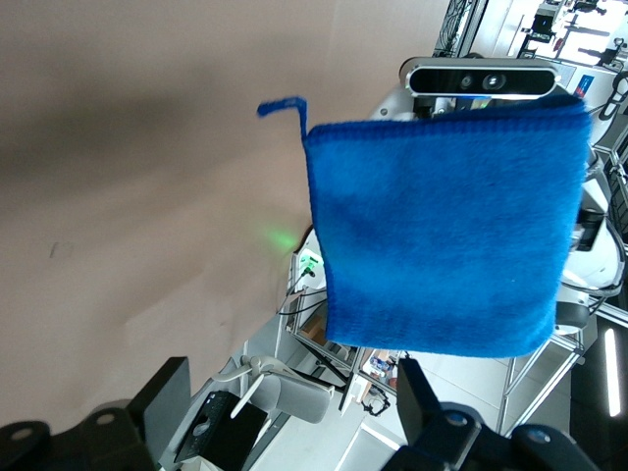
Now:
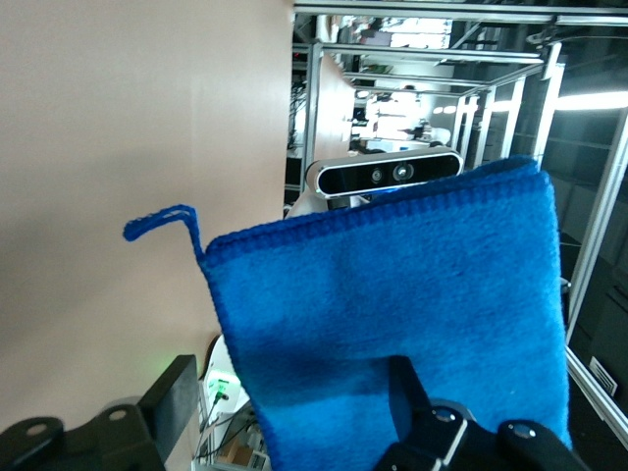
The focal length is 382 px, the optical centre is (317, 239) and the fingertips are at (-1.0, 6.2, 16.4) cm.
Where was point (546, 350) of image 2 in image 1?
[546, 254]
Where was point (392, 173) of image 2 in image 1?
[482, 81]
